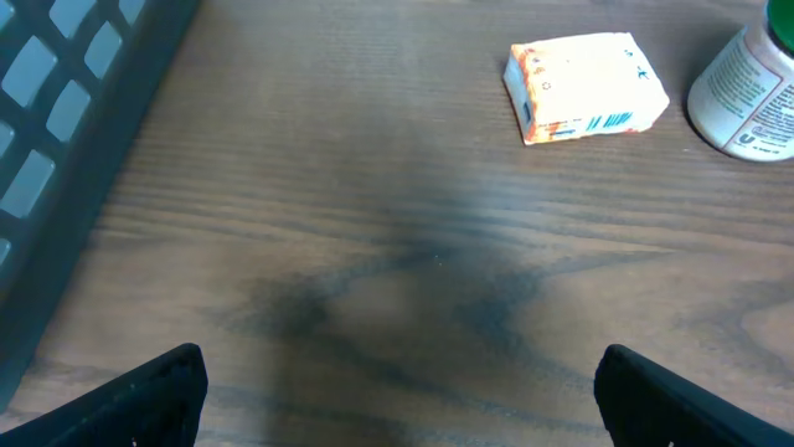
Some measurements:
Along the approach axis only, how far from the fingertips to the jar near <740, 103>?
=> Something like 5.6 in.
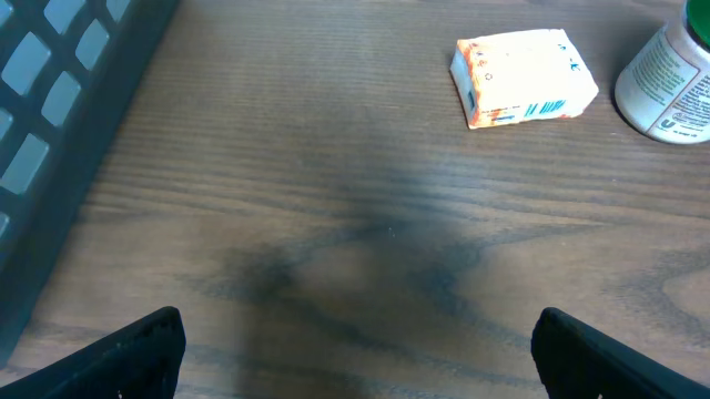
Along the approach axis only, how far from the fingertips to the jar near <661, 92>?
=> Something like 5.6 in.
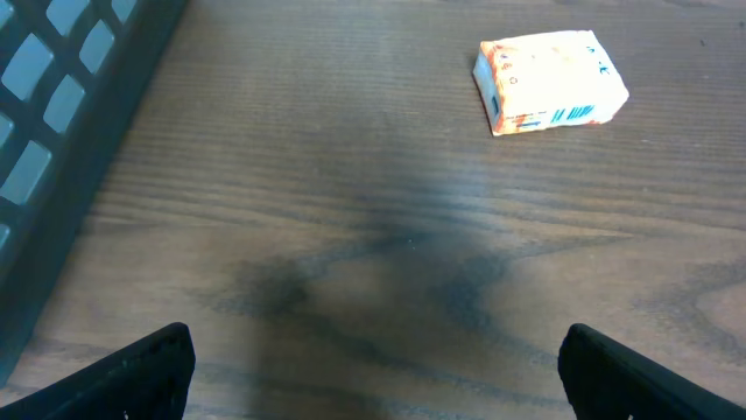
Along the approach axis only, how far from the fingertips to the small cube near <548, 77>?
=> Something like 5.9 in.
